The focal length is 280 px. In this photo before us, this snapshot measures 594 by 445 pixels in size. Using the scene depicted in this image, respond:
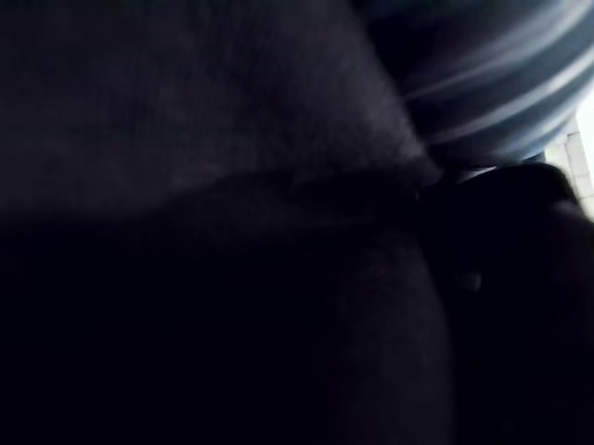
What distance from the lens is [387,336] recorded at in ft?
0.16

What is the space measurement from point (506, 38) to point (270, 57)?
0.04 meters

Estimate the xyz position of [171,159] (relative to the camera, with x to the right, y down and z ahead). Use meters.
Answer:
(-0.025, -0.014, 0.053)

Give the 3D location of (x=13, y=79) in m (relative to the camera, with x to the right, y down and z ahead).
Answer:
(-0.044, -0.023, 0.041)

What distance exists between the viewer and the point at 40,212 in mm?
51

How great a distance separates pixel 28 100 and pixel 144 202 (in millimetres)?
22

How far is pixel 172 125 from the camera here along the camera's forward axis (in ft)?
0.17

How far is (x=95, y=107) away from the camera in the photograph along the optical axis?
4.8 centimetres

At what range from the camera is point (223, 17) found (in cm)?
4.3

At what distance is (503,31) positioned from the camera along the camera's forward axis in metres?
0.04

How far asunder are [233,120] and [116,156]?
0.02m

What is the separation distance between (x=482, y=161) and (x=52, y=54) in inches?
3.07

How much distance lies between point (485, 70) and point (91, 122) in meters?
0.07

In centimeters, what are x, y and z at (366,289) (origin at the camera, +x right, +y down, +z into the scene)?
(1.2, 1.1, 5.5)

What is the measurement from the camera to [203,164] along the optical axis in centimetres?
6.8

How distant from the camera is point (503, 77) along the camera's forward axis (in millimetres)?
47

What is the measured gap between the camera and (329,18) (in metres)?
0.06
